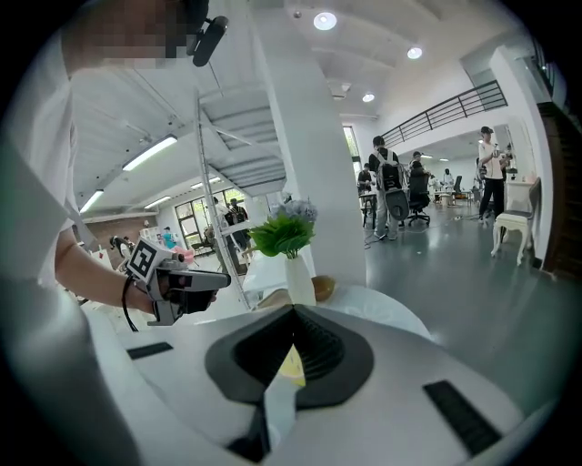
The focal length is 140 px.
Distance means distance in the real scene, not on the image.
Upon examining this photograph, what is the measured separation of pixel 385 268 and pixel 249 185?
6.061 ft

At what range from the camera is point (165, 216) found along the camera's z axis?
4.206 meters

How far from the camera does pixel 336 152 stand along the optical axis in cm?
48.1

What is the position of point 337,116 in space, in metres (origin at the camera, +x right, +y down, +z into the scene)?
(0.188, -0.496, 0.452)

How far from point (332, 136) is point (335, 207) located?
0.292 meters

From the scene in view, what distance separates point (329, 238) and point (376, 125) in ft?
22.807

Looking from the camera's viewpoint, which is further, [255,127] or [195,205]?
[195,205]

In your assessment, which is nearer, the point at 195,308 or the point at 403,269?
the point at 195,308

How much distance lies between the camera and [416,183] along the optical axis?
217.2cm

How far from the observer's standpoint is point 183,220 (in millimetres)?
4379

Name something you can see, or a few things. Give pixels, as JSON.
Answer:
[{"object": "cup", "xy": [291, 367]}]

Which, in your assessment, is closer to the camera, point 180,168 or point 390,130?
point 180,168

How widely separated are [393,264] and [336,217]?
1452mm

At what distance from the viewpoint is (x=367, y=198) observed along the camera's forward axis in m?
3.016

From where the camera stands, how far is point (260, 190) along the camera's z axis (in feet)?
6.345

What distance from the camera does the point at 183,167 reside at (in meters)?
2.768

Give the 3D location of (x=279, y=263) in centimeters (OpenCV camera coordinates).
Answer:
(-11.6, 25.3, 119.4)

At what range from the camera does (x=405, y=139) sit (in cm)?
352.6
